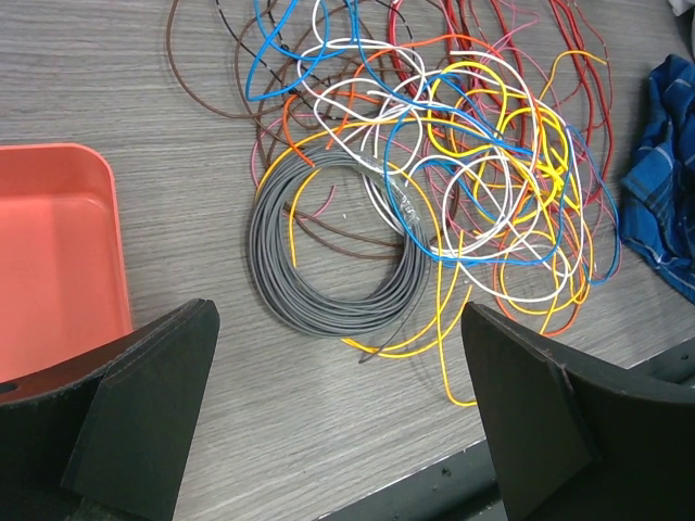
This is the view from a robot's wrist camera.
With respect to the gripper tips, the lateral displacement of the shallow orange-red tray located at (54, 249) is 139 millimetres to the left.
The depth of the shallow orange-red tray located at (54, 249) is 205 millimetres.
